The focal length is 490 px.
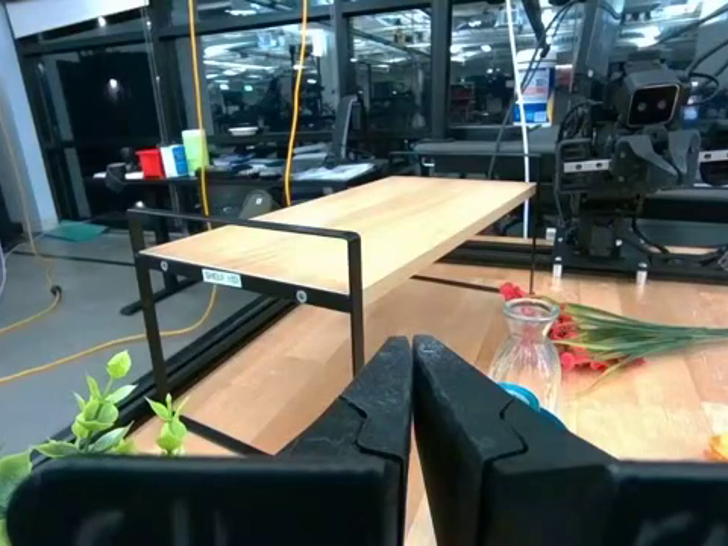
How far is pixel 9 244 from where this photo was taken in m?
3.93

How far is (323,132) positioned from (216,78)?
3.148 feet

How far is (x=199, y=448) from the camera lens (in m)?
0.38

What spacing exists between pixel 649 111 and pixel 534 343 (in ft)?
1.10

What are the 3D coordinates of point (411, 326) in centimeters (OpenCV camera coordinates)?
(5.5, 6.3, 57.4)

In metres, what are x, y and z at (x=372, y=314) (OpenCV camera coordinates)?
(0.010, 0.052, 0.611)

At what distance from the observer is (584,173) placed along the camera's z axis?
54.8 cm

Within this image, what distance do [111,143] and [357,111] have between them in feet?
7.31

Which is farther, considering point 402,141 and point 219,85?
point 219,85

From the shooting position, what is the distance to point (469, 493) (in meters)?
0.07

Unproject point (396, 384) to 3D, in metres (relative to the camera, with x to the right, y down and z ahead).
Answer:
(0.005, 0.018, 0.080)

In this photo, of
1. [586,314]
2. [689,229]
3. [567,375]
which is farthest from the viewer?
[689,229]

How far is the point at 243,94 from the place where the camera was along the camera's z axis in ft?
12.10

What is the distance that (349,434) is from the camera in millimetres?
64

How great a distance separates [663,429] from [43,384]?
98.48 inches

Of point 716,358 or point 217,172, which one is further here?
point 217,172

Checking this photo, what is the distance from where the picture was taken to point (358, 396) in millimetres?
76

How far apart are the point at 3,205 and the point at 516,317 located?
4645mm

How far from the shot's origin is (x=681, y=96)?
1.651 ft

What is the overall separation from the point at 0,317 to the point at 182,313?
113.9 centimetres

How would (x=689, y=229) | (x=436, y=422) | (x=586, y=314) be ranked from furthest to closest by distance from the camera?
(x=689, y=229) > (x=586, y=314) > (x=436, y=422)

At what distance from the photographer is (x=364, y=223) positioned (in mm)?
432

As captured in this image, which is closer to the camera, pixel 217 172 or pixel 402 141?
pixel 217 172
